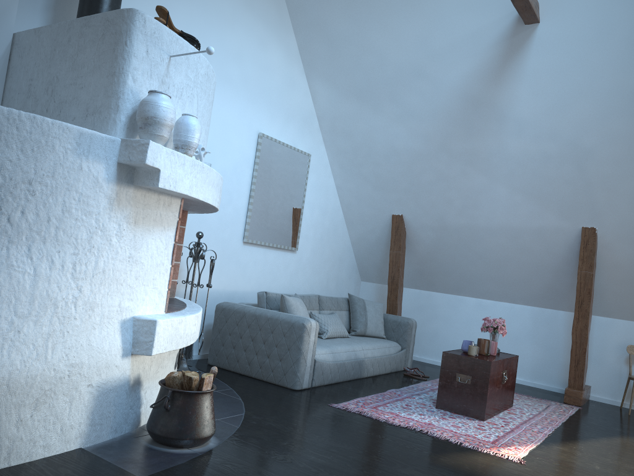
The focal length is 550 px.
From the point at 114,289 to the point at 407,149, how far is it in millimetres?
4242

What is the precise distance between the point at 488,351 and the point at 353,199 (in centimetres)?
297

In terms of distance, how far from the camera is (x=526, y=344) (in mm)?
6698

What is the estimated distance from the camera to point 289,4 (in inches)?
240

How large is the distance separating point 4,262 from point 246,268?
3.51m

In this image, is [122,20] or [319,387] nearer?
[122,20]

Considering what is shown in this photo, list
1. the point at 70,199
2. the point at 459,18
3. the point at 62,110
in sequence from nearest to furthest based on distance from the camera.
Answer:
the point at 70,199 → the point at 62,110 → the point at 459,18

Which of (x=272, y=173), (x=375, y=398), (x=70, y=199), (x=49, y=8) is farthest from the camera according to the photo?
(x=272, y=173)

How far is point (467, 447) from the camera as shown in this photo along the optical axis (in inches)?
145

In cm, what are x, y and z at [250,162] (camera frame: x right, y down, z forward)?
(-71, -80, 585)

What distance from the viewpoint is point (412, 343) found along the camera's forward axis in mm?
6573

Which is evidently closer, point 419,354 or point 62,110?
point 62,110

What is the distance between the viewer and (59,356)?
2.62m

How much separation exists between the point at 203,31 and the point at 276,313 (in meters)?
2.71

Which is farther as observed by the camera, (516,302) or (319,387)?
(516,302)

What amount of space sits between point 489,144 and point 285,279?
2.75 meters

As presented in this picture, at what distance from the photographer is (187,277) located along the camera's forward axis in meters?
5.01

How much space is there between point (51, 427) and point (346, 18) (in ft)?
15.9

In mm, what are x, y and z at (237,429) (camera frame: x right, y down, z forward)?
(-495, 1188, 3414)

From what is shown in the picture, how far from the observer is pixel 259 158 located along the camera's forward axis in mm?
5902

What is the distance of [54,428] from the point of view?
8.61 feet

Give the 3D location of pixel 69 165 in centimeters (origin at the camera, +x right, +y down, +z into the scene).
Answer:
(-122, -36, 270)

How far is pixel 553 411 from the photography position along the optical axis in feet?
17.3
